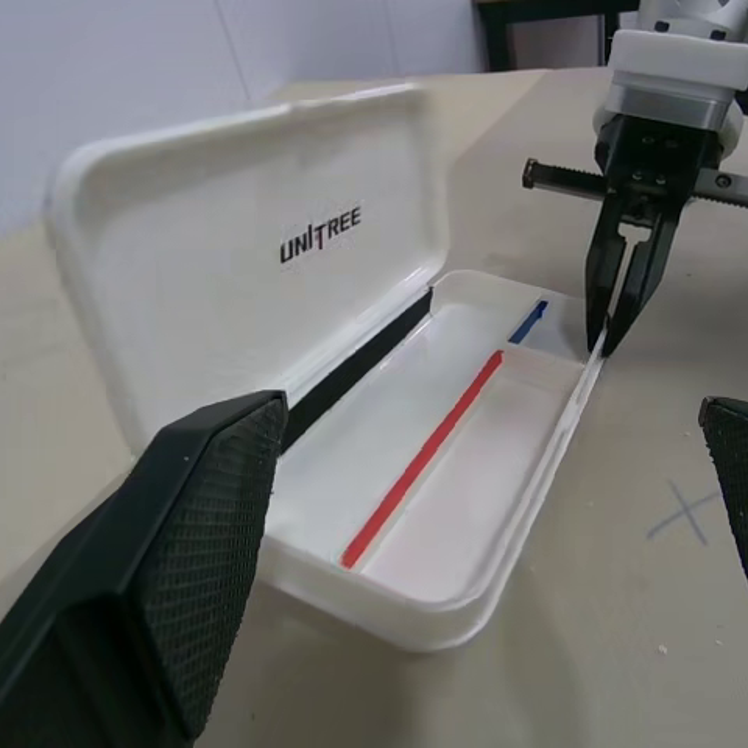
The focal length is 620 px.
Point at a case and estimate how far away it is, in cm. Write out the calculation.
Pixel: (256, 250)
Edge pixels: (175, 128), (506, 581)
Span in the image = √((506 - 175)² + (581 - 128)²) = 561 px
True span ≈ 16.0 cm
Depth = focal length · true span / span in the image = 620 · 16.0 / 561 = 17.7 cm
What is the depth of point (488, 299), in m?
0.324
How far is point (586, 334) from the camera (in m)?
0.289
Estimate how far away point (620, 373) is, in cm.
26.5
